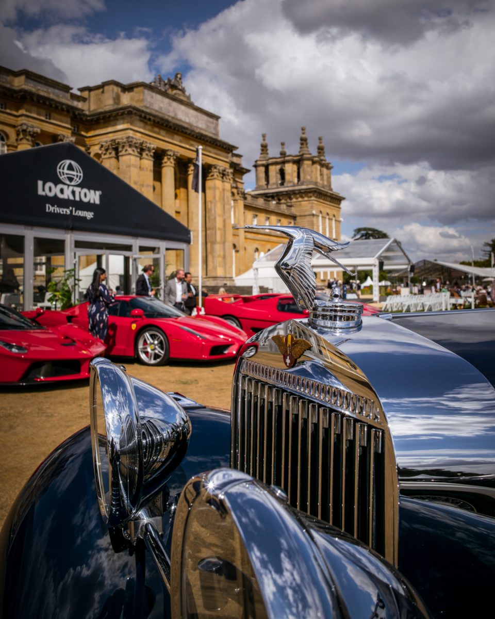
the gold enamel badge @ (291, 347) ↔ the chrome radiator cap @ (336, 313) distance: 128 millimetres
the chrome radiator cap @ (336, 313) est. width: 70 millimetres
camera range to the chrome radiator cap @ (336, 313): 1030 millimetres
